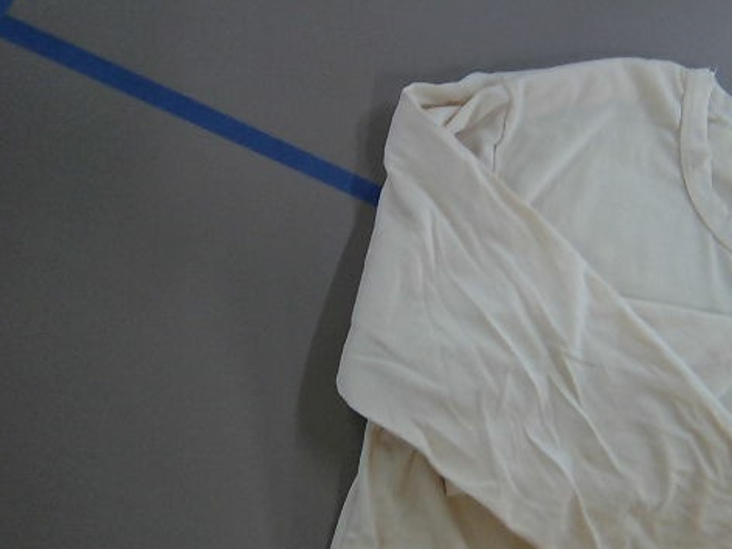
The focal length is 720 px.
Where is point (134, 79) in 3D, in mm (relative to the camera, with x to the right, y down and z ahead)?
(-100, -84, 318)

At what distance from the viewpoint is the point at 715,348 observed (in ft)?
1.233

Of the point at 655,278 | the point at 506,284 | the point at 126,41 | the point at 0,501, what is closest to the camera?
the point at 0,501

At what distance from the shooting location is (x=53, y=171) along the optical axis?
0.995ft

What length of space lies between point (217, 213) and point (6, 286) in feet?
0.286

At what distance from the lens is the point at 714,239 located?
0.386 meters

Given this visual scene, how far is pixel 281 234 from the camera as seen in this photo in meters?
0.327

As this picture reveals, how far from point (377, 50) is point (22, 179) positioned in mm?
169

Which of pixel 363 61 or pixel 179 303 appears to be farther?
pixel 363 61

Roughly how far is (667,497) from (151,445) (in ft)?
0.830

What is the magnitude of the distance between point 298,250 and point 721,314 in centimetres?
23.1

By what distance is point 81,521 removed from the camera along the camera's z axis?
290mm

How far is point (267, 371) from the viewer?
0.316 meters

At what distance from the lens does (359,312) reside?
1.075 ft

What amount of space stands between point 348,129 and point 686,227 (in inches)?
7.51

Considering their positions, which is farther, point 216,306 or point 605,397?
point 605,397

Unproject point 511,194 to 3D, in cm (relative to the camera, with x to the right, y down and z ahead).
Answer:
(7.1, -3.9, 35.2)

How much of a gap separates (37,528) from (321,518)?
111 millimetres

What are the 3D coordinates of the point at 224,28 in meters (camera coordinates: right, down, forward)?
(-0.064, -0.112, 0.333)

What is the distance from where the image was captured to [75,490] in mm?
291

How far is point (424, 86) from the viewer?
1.152 ft

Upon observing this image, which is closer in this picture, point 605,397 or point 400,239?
point 400,239

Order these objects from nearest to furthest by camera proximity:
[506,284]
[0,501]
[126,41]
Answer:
[0,501] → [126,41] → [506,284]
